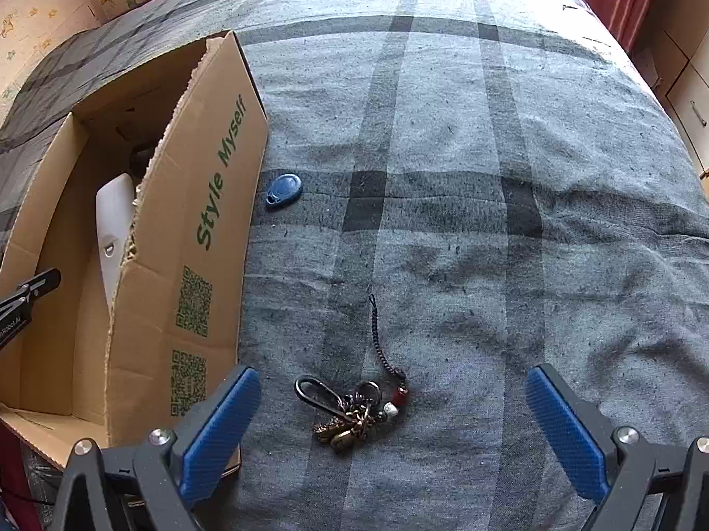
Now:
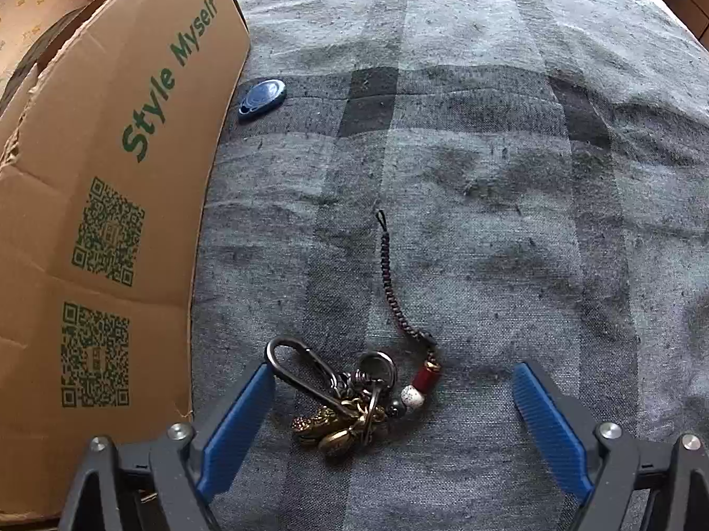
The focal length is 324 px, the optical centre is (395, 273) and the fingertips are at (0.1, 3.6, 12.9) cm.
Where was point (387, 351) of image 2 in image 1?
[375, 381]
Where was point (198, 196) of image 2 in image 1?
[240, 267]
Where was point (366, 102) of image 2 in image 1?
[362, 203]
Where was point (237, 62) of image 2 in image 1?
[260, 150]
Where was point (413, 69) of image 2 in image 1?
[398, 172]
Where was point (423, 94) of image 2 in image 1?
[404, 198]
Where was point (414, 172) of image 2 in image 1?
[395, 264]
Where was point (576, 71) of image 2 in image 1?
[525, 168]
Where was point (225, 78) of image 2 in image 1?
[253, 168]
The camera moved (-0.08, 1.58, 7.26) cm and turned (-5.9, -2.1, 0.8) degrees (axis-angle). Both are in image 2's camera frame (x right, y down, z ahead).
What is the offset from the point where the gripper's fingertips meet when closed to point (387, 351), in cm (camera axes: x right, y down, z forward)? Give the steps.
Same point in image 1: (375, 381)
Lens distortion: small
With the camera's turn undone = (375, 381) rotated by (5.9, 2.1, -0.8) degrees = (389, 345)
Disparity in y = 345 - 351 = -6 px, too small to triangulate
Depth ≈ 11.9 cm
Right of the camera = (x - centre x) × depth / focal length = (387 - 395) × 11.9 / 324 = -0.3 cm
Down from the camera = (y - centre y) × depth / focal length = (351 - 273) × 11.9 / 324 = 2.9 cm
Offset = (right, down, depth) - fingertips = (-0.3, 2.9, 11.9) - (0.1, 3.6, 12.9) = (-0.4, -0.7, -1.0) cm
Between the fingers? yes
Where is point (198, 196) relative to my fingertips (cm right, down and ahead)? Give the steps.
Same point in image 1: (240, 267)
Lens distortion: too large to triangulate
Depth ≈ 13.9 cm
Right of the camera ≈ -10.0 cm
Down from the camera ≈ -3.9 cm
Offset = (right, down, depth) - fingertips = (-10.0, -3.9, 13.9) - (0.1, 3.6, 12.9) = (-10.1, -7.5, 1.0) cm
Between the fingers? no
